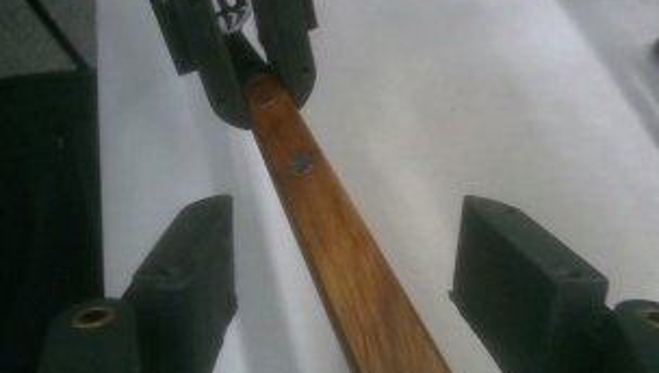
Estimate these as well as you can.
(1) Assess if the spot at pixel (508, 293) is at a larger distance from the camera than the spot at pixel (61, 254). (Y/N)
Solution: N
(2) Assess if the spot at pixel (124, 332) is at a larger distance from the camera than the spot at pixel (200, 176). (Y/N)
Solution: N
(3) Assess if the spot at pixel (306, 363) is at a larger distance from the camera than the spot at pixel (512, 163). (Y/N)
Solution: N
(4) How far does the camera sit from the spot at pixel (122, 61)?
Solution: The depth is 200 mm.
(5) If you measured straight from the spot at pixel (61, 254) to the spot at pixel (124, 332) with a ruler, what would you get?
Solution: About 165 mm.
